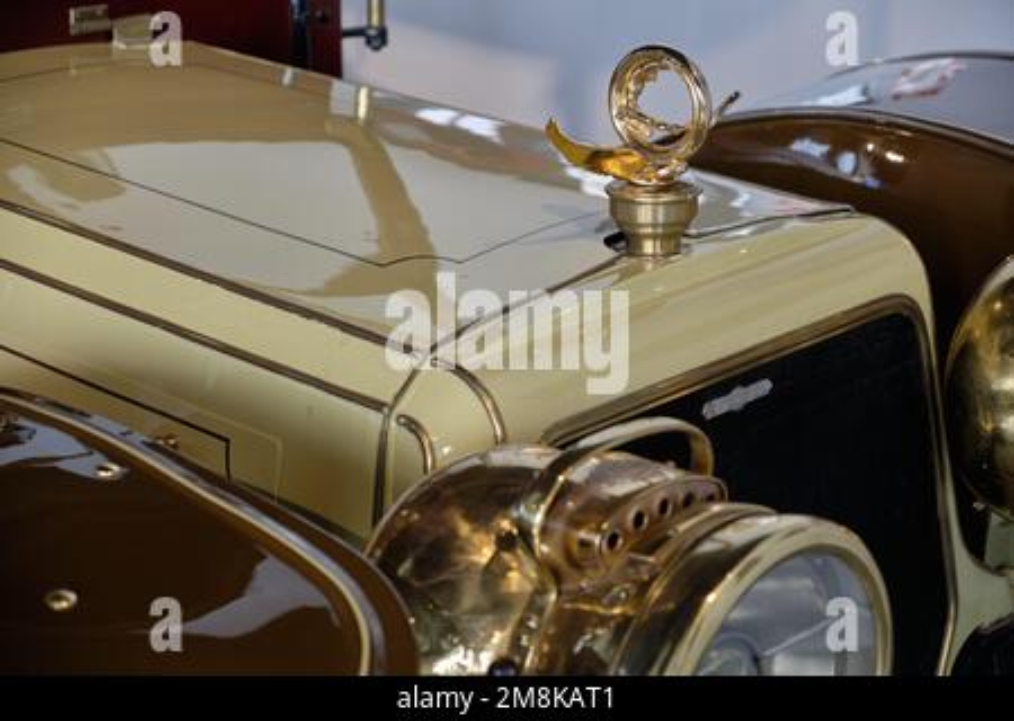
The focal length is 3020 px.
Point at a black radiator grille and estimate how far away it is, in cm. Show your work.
Pixel: (843, 458)
Endpoints: (776, 359), (943, 634)
Apparent size = sqrt((943 - 776)^2 + (634 - 359)^2) = 322 px
Actual size: about 26.5 cm
Distance = focal length * actual size / apparent size = 3020 * 26.5 / 322 = 248.5 cm
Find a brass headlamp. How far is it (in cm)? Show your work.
Pixel: (620, 568)
Endpoints: (372, 541), (886, 600)
Apparent size = sqrt((886 - 372)^2 + (600 - 541)^2) = 517 px
Actual size: about 32.7 cm
Distance = focal length * actual size / apparent size = 3020 * 32.7 / 517 = 191.0 cm
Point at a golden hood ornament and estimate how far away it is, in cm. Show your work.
Pixel: (647, 152)
Endpoints: (641, 253), (656, 46)
Apparent size = sqrt((656 - 641)^2 + (253 - 46)^2) = 208 px
Actual size: about 16.3 cm
Distance = focal length * actual size / apparent size = 3020 * 16.3 / 208 = 236.7 cm
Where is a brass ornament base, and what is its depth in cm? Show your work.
Pixel: (652, 215)
Endpoints: (609, 210), (695, 217)
Apparent size = sqrt((695 - 609)^2 + (217 - 210)^2) = 86 px
Actual size: about 6.8 cm
Distance = focal length * actual size / apparent size = 3020 * 6.8 / 86 = 238.8 cm
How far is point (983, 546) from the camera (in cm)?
270.1
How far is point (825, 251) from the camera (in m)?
2.47
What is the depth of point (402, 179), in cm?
256.4
